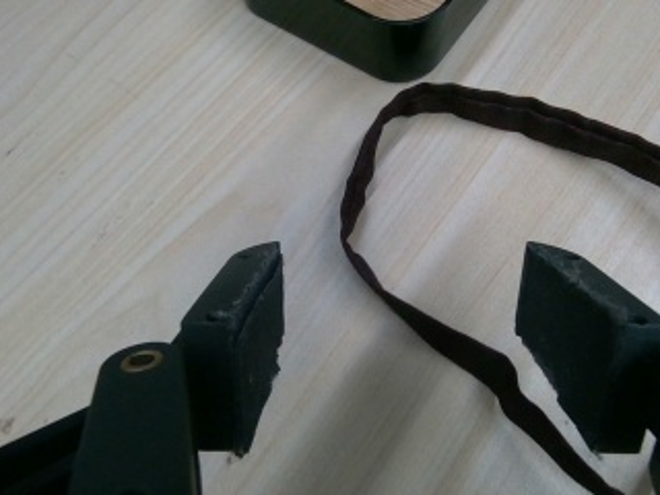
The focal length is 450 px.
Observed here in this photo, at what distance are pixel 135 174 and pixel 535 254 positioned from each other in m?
0.147

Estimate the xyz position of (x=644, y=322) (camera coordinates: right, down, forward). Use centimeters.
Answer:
(4.9, 1.2, 6.6)

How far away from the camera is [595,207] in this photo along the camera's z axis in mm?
148

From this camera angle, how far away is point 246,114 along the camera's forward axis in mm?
178

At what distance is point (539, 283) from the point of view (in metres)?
0.090

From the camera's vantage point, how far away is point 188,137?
178 millimetres

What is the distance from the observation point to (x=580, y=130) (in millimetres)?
148

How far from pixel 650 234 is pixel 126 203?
18.6 centimetres

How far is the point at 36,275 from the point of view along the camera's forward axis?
0.167m

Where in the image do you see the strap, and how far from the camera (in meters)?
(421, 320), 0.140 meters

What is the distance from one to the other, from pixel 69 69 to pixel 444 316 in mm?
185

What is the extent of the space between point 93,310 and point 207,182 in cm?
5.9

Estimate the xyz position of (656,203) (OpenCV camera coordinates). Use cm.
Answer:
(11.3, -1.5, 14.5)

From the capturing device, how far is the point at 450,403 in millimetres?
134

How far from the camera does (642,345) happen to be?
0.066m

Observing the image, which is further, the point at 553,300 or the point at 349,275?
the point at 349,275

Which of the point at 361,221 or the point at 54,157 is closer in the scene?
the point at 361,221

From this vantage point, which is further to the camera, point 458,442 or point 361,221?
point 361,221
